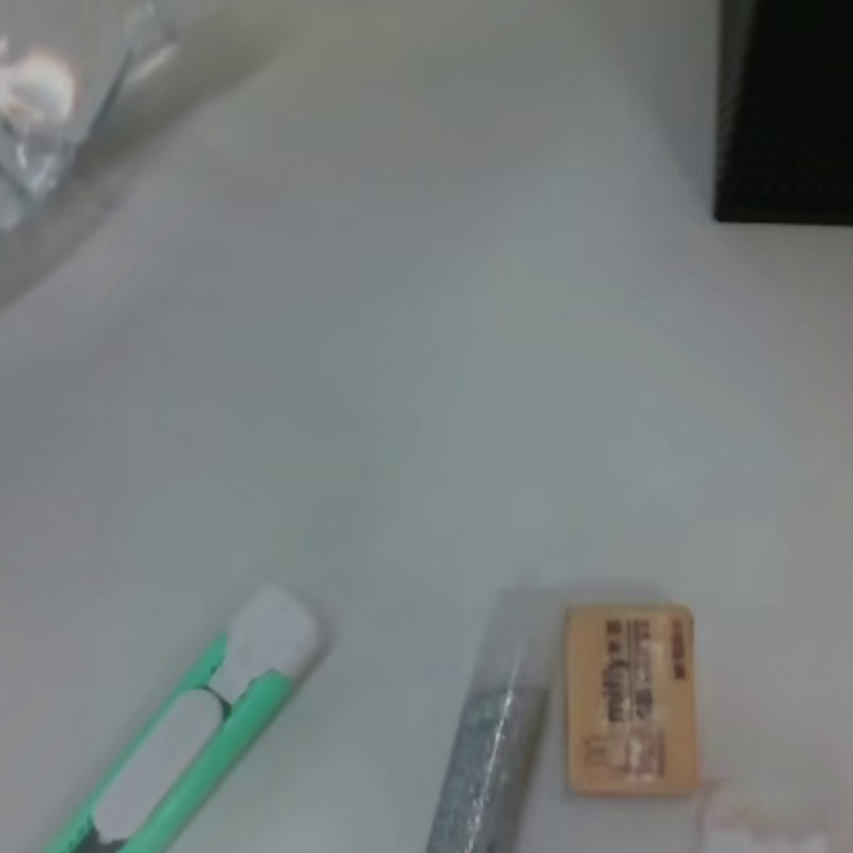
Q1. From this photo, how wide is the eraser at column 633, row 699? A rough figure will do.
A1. about 2 centimeters

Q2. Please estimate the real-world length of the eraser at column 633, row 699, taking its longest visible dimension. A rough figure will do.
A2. about 3 centimeters

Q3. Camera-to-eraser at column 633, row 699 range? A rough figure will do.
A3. about 21 centimeters

